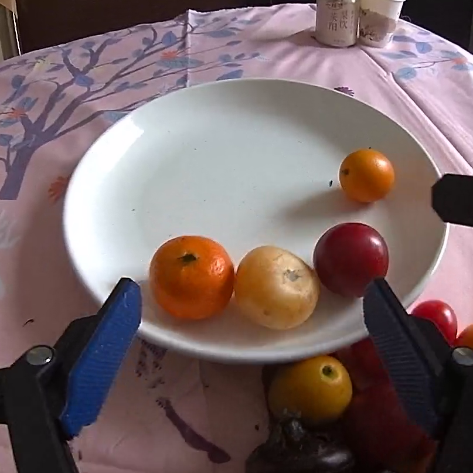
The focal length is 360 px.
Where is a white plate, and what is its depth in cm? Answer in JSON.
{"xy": [238, 164], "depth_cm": 28.5}
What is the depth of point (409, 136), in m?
0.262
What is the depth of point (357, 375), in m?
0.154
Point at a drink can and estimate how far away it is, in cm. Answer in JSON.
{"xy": [336, 3], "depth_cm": 45.6}
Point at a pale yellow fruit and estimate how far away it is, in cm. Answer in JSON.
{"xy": [278, 288], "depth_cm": 16.4}
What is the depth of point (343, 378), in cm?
13.8
